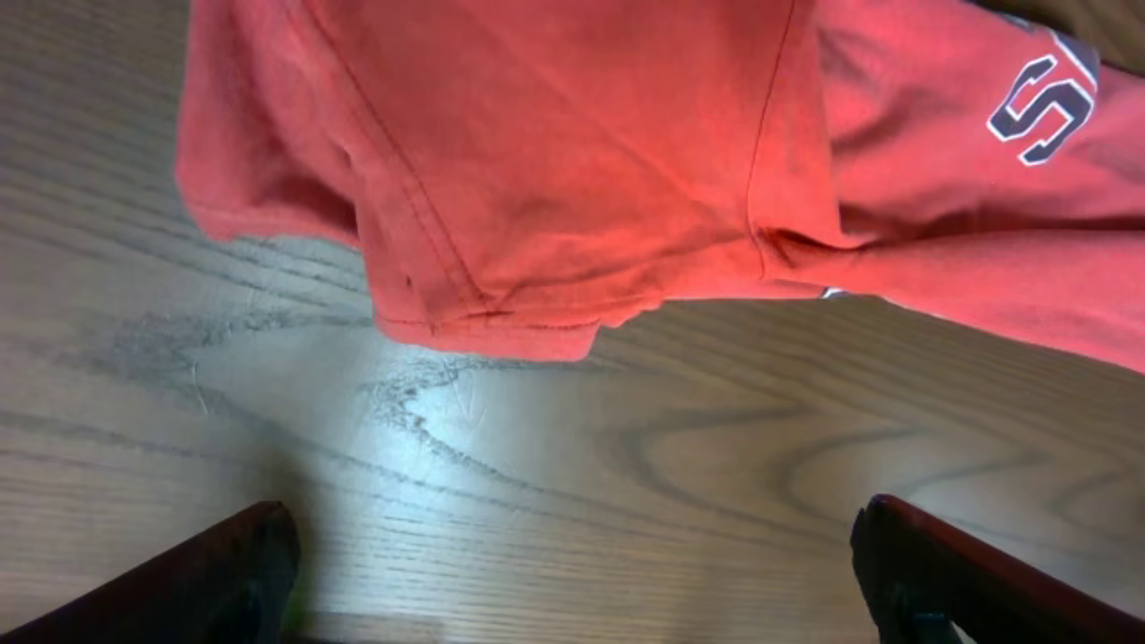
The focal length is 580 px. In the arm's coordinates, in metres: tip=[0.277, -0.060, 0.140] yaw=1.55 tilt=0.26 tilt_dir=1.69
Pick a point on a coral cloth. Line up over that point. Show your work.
Coral cloth: at (578, 160)
Going straight down, the gripper lands at: (486, 280)
Offset right in the picture: about 0.031 m
Offset up in the picture: about 0.041 m
Picture right, in the arm's axes = (cos(yaw), sin(yaw)) = (cos(1.55), sin(1.55)) = (0.021, 1.000)
Picture up, in the arm's axes = (-sin(yaw), cos(yaw)) = (-1.000, 0.021)
Move = offset right * picture right + offset up * picture up = 0.031 * (0.021, 1.000) + 0.041 * (-1.000, 0.021) = (-0.040, 0.032) m
New position = tip + move = (0.277, -0.060) + (-0.040, 0.032) = (0.237, -0.028) m
Length of the move = sqrt((-0.040)^2 + 0.032^2) = 0.051 m
Lined up before moving (within 0.02 m)? 0.051 >= 0.02, so no
